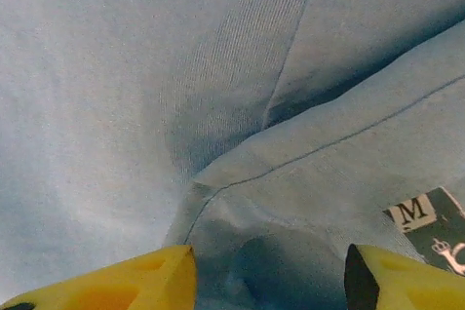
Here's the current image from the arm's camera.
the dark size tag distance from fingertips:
46 millimeters
